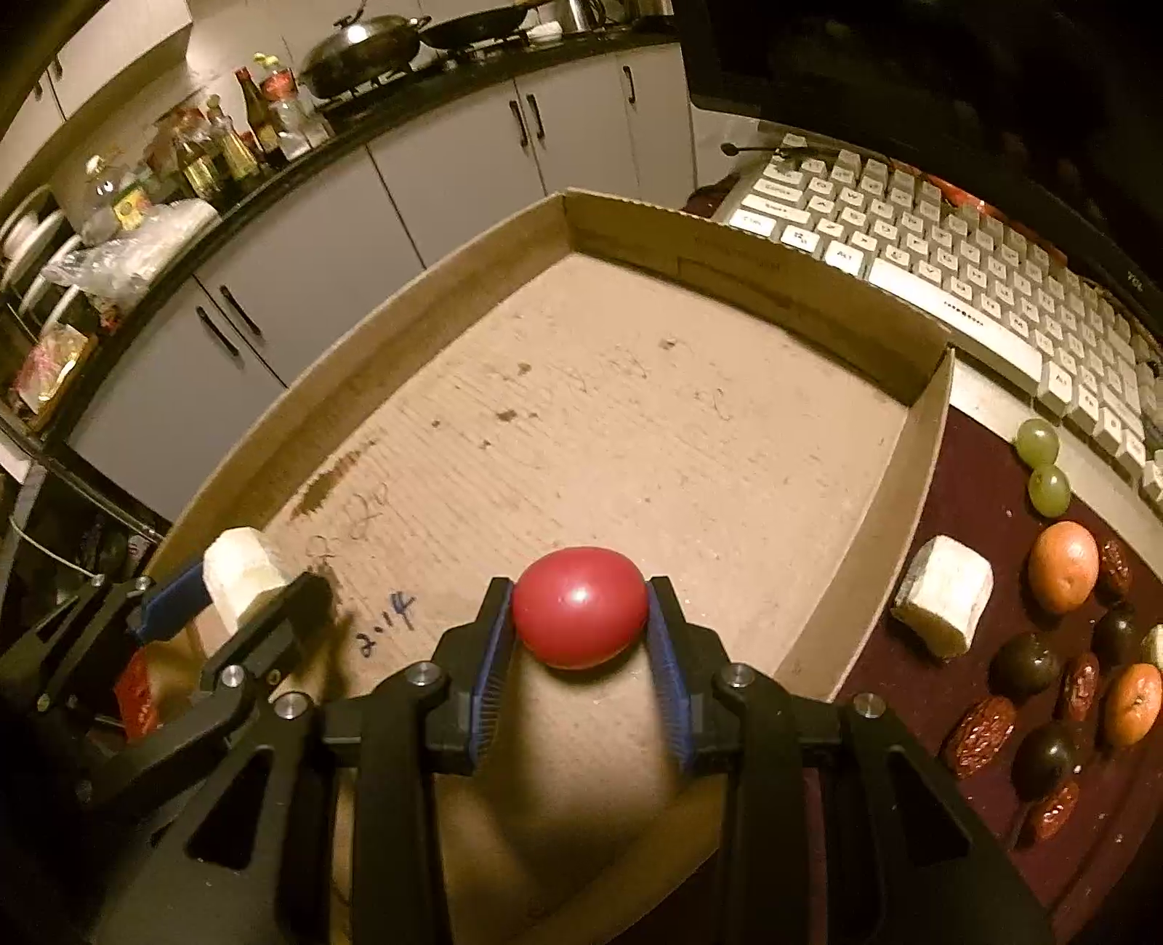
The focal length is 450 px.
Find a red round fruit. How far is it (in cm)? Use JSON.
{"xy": [580, 608], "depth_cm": 9.8}
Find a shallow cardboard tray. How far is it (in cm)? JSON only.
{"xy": [764, 270], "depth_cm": 16.0}
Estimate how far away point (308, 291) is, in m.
0.663
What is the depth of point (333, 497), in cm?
16.8
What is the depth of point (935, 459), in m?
0.097
